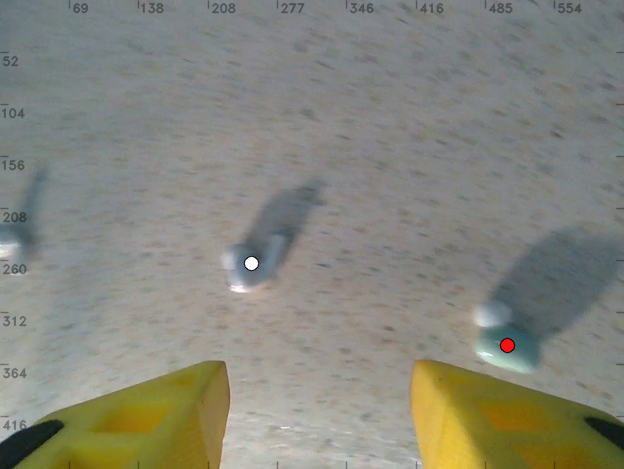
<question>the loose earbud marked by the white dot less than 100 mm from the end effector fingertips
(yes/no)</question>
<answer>yes</answer>
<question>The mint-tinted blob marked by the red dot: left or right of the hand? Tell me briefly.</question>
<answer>Right, judging by the image.</answer>
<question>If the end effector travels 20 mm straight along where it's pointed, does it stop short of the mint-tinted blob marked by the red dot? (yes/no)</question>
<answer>yes</answer>
